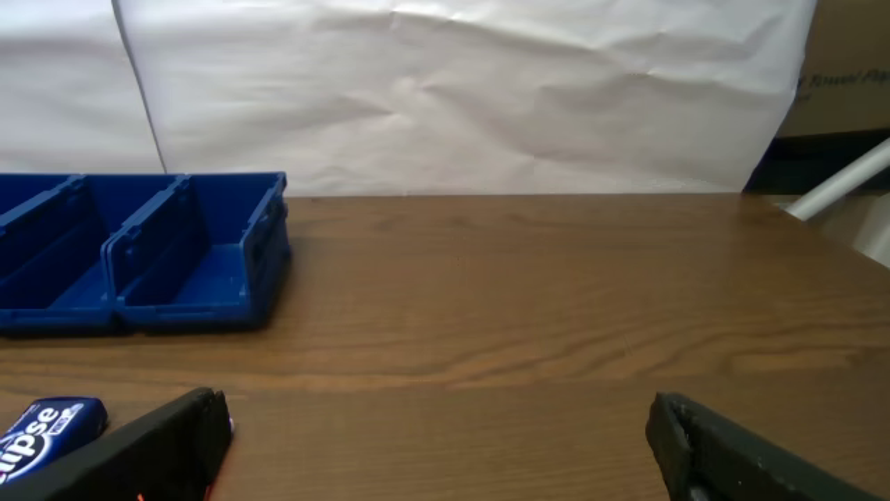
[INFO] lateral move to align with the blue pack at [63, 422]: Left: 222 mm
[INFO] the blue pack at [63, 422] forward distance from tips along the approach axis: 107 mm
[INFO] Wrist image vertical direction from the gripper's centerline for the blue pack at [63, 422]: Down
